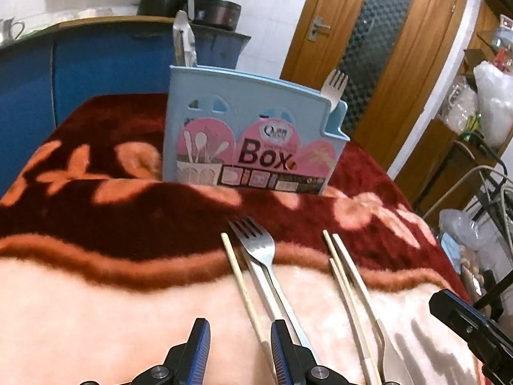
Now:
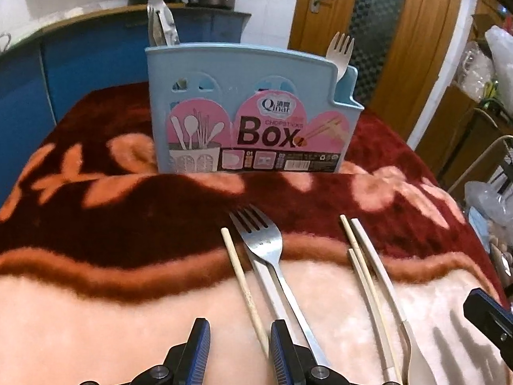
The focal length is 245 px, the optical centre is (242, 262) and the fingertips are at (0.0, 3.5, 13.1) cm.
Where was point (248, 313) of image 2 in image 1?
[245, 306]
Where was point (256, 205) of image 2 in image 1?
[252, 216]
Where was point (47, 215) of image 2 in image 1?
[54, 206]
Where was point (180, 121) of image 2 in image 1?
[191, 136]
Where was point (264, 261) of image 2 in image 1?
[259, 263]
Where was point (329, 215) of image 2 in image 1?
[313, 230]
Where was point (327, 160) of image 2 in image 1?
[313, 184]
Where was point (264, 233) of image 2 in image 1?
[259, 239]
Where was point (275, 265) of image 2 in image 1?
[268, 267]
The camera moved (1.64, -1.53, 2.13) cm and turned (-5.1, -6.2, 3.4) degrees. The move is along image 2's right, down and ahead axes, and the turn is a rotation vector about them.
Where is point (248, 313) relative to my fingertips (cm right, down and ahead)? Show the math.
Match in image 1: (245, 306)
Lens distortion: small
Without the rotation = (245, 306) rotated by (5.1, 6.2, -3.4) degrees = (273, 283)
Disparity in y = 283 - 313 = -30 px
Pixels from centre = 283 - 262 = 21 px
Depth = (focal length * move down - pixels from centre * move ahead) / disparity = (245 * (-1.53) - 21 * 2.13) / (-30) = (-374.85 - 44.73) / (-30) = -419.58 / (-30) = 14.0 cm
Right of the camera = (x - centre x) * depth / focal length = (248 - 242) * 14.0 / 245 = 0.3 cm
Down from the camera = (y - centre y) * depth / focal length = (313 - 262) * 14.0 / 245 = 2.9 cm
Offset = (right, down, depth) - fingertips = (0.3, 2.9, 14.0) - (0.0, 3.5, 13.1) = (0.3, -0.6, 0.9) cm
Between the fingers? maybe
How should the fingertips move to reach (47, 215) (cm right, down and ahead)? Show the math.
Match in image 1: (54, 206)
Lens distortion: too large to triangulate
Depth by eye: about 15.7 cm
Right of the camera: about -16.7 cm
Down from the camera: about -4.0 cm
Offset = (right, down, depth) - fingertips = (-16.7, -4.0, 15.7) - (0.0, 3.5, 13.1) = (-16.7, -7.5, 2.6) cm
Between the fingers? no
